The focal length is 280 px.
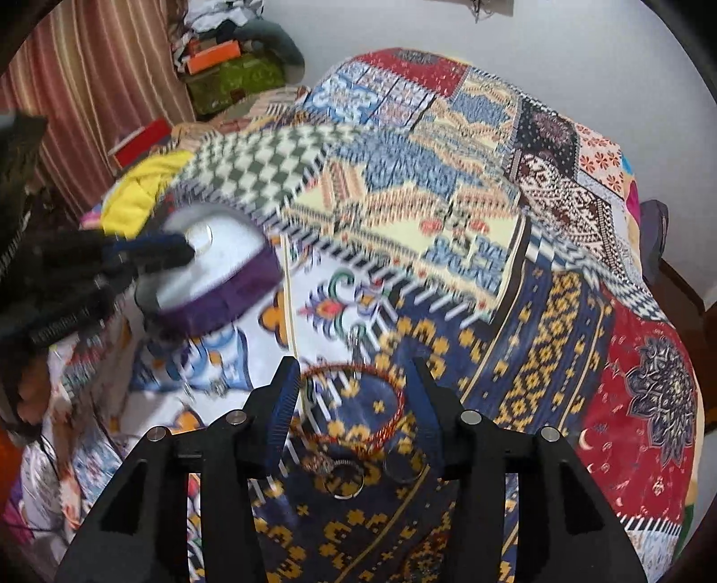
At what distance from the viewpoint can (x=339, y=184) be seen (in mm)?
205

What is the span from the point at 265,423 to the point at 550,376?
158 millimetres

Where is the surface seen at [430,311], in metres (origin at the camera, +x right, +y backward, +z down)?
(0.046, -0.153, 0.009)

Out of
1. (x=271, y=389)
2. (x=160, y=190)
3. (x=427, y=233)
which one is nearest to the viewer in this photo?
(x=271, y=389)

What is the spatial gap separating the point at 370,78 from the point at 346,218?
0.457 metres

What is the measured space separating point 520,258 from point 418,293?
8.5cm

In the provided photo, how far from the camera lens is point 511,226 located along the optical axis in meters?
0.181

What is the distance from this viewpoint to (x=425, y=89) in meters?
0.431

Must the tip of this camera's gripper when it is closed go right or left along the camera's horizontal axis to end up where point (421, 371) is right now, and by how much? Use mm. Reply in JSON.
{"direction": "right", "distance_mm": 26}

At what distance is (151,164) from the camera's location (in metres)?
0.362

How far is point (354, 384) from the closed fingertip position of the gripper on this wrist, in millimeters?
22

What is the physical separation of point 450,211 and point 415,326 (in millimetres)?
86

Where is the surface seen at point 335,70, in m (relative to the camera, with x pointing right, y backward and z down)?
(-0.029, -0.450, -0.488)

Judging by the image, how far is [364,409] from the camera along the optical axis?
140mm

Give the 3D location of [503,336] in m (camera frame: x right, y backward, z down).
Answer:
(0.090, -0.142, 0.023)

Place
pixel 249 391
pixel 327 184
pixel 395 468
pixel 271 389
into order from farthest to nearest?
pixel 327 184 > pixel 249 391 > pixel 395 468 > pixel 271 389

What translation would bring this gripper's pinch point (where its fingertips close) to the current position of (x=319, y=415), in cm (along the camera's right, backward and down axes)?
(-1.7, -0.8, 2.7)

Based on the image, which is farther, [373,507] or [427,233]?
[427,233]

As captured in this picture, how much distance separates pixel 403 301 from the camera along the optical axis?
0.160 m

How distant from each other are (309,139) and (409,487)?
0.273 meters

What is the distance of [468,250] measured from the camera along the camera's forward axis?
167 mm

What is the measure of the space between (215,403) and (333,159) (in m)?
0.200

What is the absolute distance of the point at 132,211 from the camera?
1.133ft

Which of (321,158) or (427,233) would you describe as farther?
(321,158)

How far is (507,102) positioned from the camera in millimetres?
398

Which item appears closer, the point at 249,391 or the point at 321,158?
the point at 249,391

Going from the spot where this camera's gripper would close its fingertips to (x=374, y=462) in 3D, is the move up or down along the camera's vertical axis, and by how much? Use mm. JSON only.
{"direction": "down", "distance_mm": 48}
